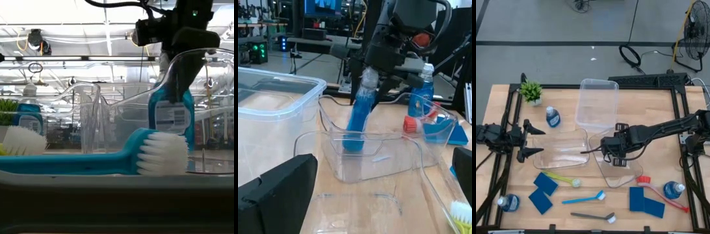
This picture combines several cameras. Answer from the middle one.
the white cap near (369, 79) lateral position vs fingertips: Left by 0.1 in
